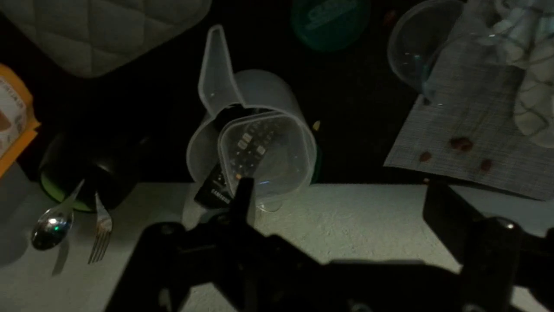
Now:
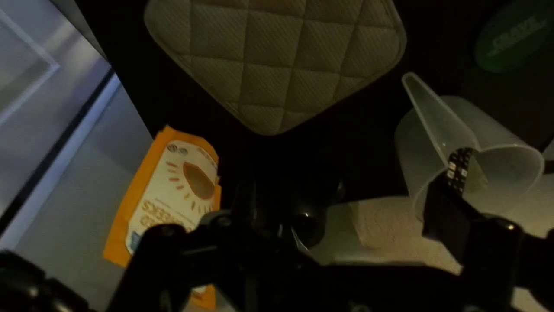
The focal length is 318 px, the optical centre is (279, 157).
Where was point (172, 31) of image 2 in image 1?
out of view
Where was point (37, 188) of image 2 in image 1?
out of view
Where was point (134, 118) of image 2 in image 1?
hidden
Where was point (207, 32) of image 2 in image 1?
out of view
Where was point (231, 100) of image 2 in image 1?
[25, 20]
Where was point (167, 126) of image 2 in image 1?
out of view
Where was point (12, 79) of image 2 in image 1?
out of view
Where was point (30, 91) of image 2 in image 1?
out of view
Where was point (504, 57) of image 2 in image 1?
[323, 35]
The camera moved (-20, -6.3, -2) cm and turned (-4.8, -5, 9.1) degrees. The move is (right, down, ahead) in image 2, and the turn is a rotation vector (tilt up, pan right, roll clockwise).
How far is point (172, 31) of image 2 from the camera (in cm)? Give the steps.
Same point in image 1: out of view, so can't triangulate
Estimated depth ≈ 30.1 cm
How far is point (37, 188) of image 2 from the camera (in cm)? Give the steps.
Same point in image 1: out of view, so can't triangulate
Estimated depth ≈ 67.1 cm
